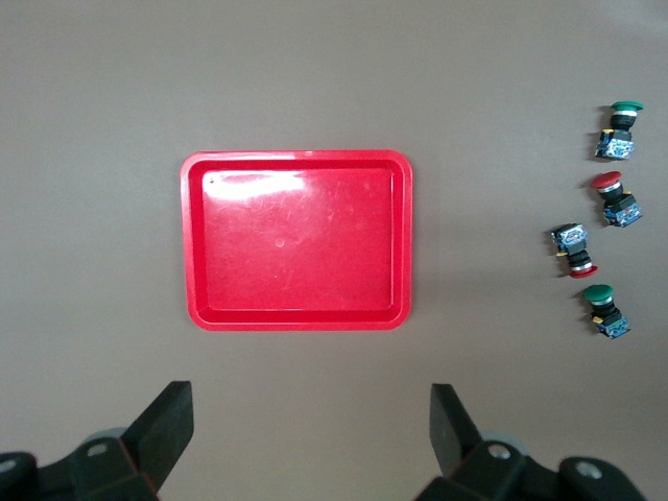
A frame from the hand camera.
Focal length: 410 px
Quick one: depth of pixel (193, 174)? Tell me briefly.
23.2 inches, roughly.
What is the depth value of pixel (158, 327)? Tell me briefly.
25.2 inches or so.
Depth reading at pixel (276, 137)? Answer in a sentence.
Pixel (276, 137) sits about 23.6 inches away.
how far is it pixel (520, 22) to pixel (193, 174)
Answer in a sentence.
I'd say 20.5 inches.
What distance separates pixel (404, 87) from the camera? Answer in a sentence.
I'd say 23.2 inches.
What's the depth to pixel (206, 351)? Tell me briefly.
Approximately 25.4 inches.
